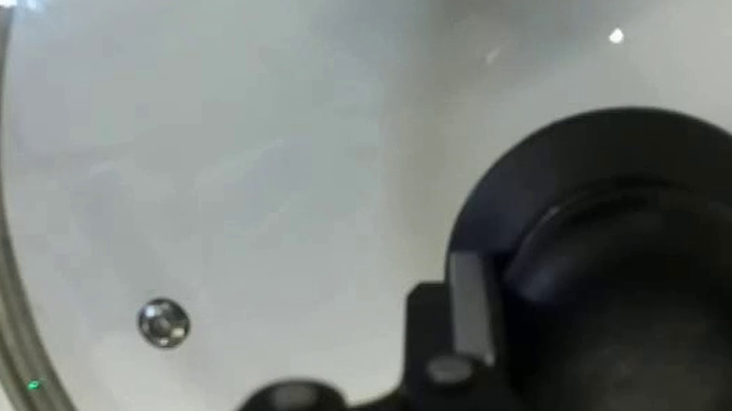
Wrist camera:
Comparing how far the spot at pixel (424, 87) and the spot at pixel (651, 352) are from the camera, the farther is the spot at pixel (424, 87).
Of the spot at pixel (82, 25) and the spot at pixel (47, 404), the one farther from the camera is the spot at pixel (82, 25).
The spot at pixel (437, 65) and the spot at pixel (290, 167) are 0.046m apart.
Looking through the camera, the spot at pixel (325, 75) is about 0.251m away.
In this image, the depth of the spot at pixel (290, 167) is roughly 0.262m.
The scene depth at the spot at pixel (437, 65) is 0.247m.
Measured in 3D, the distance from the spot at pixel (424, 87) to the spot at pixel (47, 404) is 0.112m.
As the crow flies, the spot at pixel (82, 25) to the spot at pixel (325, 75) is 0.060m.
